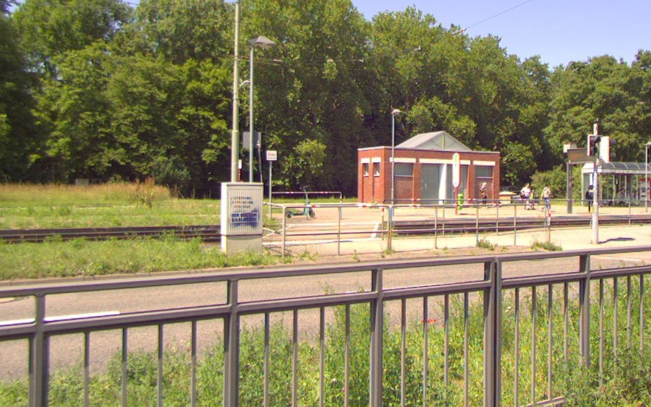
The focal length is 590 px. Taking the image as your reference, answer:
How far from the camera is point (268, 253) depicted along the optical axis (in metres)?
11.7

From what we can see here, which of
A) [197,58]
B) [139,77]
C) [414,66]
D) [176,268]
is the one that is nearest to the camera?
[176,268]

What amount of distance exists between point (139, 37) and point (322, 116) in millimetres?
19258

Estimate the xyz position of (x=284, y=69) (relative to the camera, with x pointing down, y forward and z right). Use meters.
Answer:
(-14.05, 64.13, -4.43)

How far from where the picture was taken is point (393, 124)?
7682 centimetres

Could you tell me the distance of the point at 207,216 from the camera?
20581mm

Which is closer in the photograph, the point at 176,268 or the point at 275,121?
the point at 176,268

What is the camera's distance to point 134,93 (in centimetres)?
4953

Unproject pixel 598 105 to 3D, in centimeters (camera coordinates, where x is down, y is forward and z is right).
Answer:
(-977, 5842, 2843)

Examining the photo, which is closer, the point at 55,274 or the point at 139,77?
the point at 55,274

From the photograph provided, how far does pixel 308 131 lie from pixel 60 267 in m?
46.2

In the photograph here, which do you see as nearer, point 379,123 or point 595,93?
point 595,93

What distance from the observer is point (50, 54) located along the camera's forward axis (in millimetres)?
61722

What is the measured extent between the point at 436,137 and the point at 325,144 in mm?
26246

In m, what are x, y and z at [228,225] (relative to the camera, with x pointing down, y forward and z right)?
(0.41, 11.53, -1.85)

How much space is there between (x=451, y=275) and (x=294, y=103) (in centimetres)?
4532

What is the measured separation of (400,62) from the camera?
6662 centimetres

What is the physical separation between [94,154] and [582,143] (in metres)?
50.4

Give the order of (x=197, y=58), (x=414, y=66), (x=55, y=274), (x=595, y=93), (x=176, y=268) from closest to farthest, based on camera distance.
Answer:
(x=55, y=274) < (x=176, y=268) < (x=595, y=93) < (x=197, y=58) < (x=414, y=66)

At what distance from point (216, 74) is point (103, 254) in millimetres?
43605

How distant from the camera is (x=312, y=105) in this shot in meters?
56.5

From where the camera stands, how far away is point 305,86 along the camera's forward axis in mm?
66640

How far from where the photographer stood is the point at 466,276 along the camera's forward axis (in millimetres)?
9576
